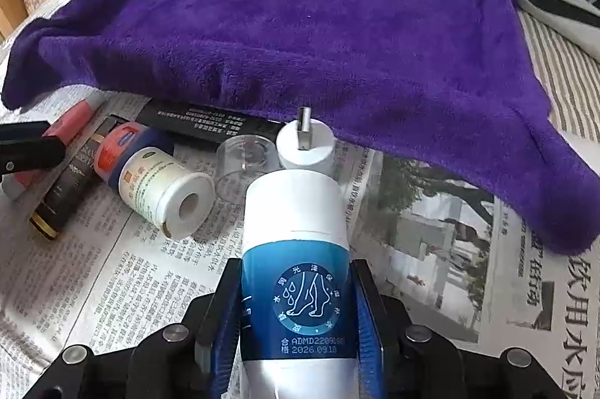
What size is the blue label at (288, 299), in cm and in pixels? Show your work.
Real span ≈ 3.2 cm
Opposite edges: (242, 300), (353, 298)
Apparent span = √((353 − 242)² + (300 − 298)²) = 111 px
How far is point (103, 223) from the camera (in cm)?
14.5
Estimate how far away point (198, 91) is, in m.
0.163
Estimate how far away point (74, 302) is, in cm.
12.3
